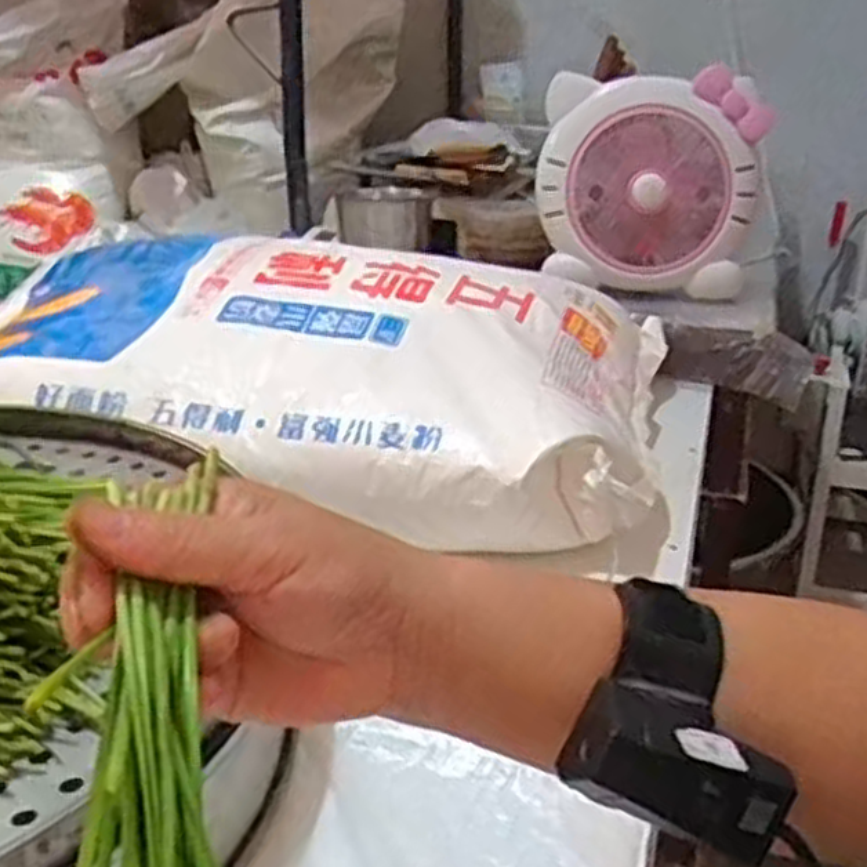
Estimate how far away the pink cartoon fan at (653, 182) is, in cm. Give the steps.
Edges: (534, 183), (763, 182)
Physical span ≈ 27.1 cm
Apparent span = √((763 − 534)² + (183 − 182)²) = 229 px
Focal length ≈ 1020 px
Depth = focal length × physical span / apparent span = 1020 × 27.1 / 229 = 120.7 cm
